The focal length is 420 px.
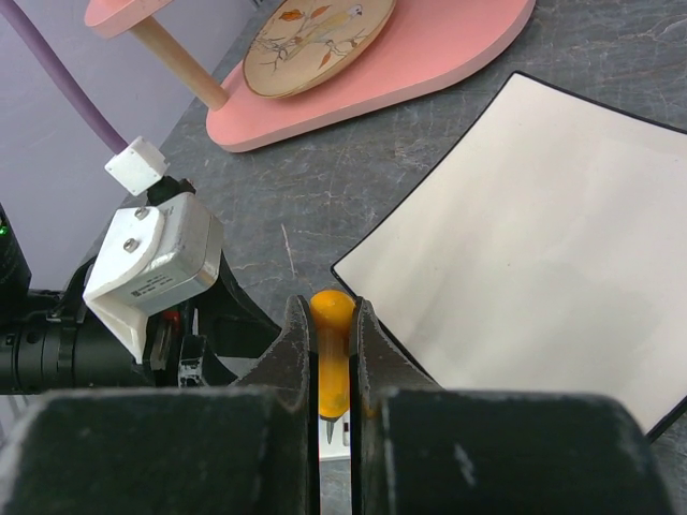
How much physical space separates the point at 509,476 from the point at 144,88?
0.767 metres

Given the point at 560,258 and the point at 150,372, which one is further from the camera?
the point at 560,258

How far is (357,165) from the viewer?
0.401 m

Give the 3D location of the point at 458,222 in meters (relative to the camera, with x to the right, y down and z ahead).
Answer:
(0.085, -0.026, 0.304)

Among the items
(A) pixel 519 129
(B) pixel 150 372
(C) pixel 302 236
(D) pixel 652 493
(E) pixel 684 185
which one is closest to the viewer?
(D) pixel 652 493

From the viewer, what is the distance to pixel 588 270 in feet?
0.811

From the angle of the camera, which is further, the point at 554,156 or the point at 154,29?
the point at 154,29

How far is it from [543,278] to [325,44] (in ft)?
1.116

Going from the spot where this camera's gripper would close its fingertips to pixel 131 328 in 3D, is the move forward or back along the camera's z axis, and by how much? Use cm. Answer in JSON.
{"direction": "forward", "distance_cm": 2.7}

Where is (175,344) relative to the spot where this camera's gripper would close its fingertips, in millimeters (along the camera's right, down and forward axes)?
(-80, 25, 59)

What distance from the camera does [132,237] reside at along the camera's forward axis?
0.550ft

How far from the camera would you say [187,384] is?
0.190m

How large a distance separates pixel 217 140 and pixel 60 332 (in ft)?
1.147

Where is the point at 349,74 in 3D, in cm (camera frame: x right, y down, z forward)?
(0.8, -18.5, 42.2)

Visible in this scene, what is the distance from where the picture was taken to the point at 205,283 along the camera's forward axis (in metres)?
0.170

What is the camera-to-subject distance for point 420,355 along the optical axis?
274mm

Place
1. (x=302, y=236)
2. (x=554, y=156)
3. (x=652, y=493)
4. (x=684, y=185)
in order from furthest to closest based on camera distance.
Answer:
(x=302, y=236)
(x=554, y=156)
(x=684, y=185)
(x=652, y=493)

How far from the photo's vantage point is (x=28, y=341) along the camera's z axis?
202 mm

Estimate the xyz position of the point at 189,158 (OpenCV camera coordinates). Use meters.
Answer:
(-0.212, -0.139, 0.581)

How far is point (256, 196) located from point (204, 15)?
0.434m

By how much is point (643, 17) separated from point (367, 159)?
23.7cm

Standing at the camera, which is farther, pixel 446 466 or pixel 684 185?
pixel 684 185

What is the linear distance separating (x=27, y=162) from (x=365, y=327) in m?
0.662

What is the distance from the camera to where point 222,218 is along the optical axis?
476mm

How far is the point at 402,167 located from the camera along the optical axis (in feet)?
1.218

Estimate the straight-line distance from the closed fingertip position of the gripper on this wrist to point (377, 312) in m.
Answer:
0.156

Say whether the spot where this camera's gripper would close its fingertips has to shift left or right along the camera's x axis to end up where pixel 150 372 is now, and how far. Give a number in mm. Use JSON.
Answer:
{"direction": "left", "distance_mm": 88}
